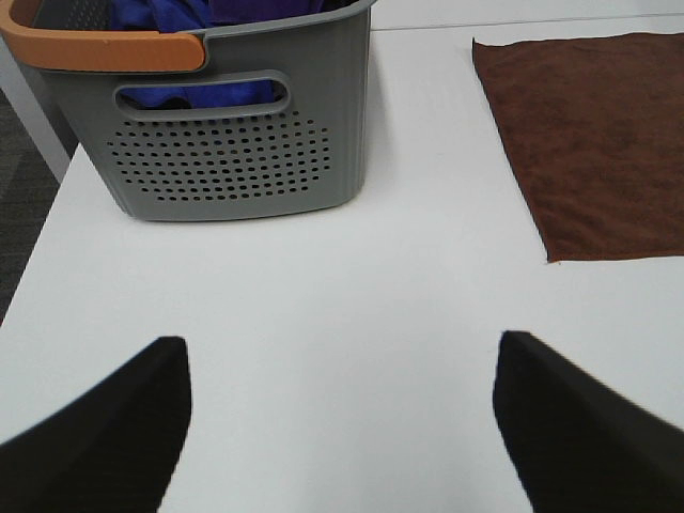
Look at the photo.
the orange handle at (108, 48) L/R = left
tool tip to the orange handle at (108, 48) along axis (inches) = 9.6
